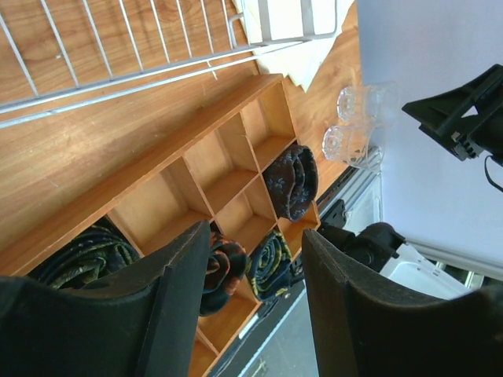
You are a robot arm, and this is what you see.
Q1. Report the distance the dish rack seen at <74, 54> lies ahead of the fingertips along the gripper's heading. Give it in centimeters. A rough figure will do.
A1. 16

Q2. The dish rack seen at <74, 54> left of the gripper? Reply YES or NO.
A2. YES.

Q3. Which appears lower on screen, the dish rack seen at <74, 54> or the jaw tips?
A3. The jaw tips.

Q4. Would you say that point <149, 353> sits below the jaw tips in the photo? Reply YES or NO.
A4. YES.

